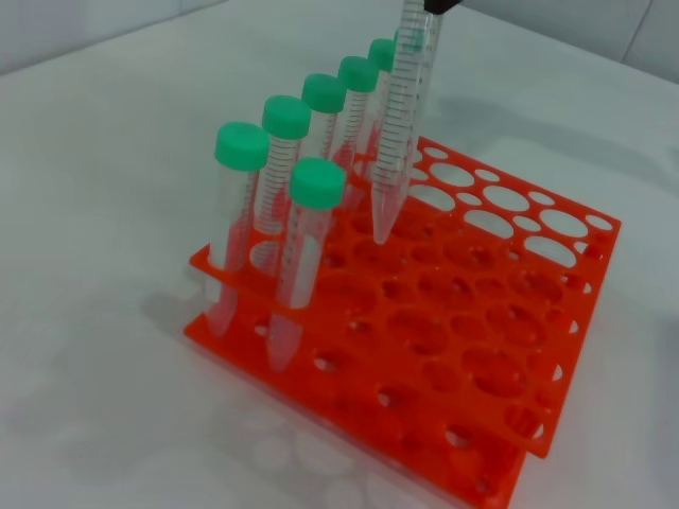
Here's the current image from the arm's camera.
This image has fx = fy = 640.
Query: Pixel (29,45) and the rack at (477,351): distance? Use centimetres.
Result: about 40.7 cm
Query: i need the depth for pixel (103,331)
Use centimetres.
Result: about 30.9 cm
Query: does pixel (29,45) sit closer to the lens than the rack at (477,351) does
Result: no
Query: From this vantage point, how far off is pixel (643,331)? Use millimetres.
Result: about 397 mm
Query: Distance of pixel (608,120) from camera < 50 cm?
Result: no
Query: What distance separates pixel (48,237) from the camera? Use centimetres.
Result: about 35.0 cm
